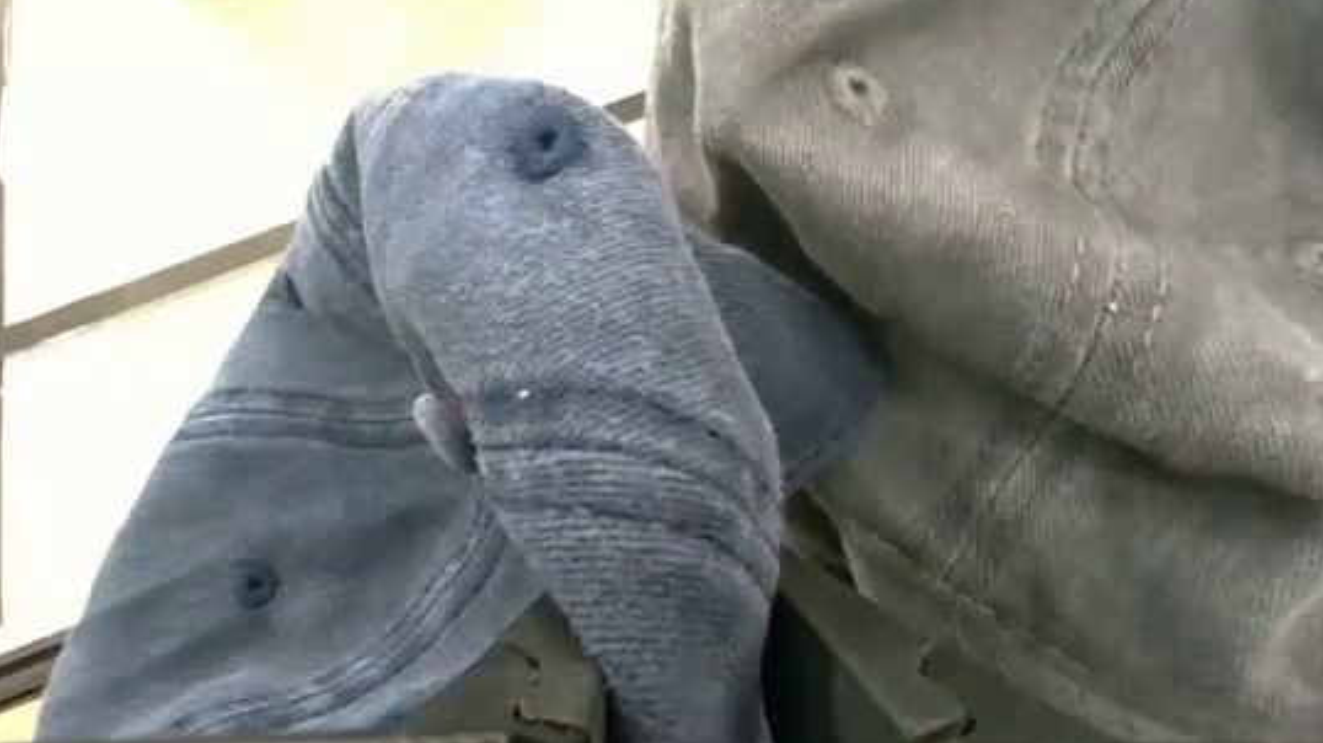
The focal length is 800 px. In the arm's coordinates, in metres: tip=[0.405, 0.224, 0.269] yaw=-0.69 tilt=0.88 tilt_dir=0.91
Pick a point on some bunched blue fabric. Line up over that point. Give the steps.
Bunched blue fabric: at (623, 480)
Spot straight below the gripper: (702, 575)
Gap right in the picture: about -0.009 m
Gap up in the picture: about -0.001 m
Picture right, in the arm's axes = (cos(yaw), sin(yaw)) = (cos(-0.69), sin(-0.69)) = (0.771, -0.637)
Picture up, in the arm's axes = (-sin(yaw), cos(yaw)) = (0.637, 0.771)
Move = gap right * picture right + gap up * picture up = -0.009 * (0.771, -0.637) + (-0.001) * (0.637, 0.771) = (-0.008, 0.005) m
Goal = tip + move = (0.405, 0.224) + (-0.008, 0.005) = (0.397, 0.229) m
Length of the move = sqrt((-0.008)^2 + 0.005^2) = 0.009 m
Already lined up (within 0.02 m)? 0.009 < 0.02, so yes
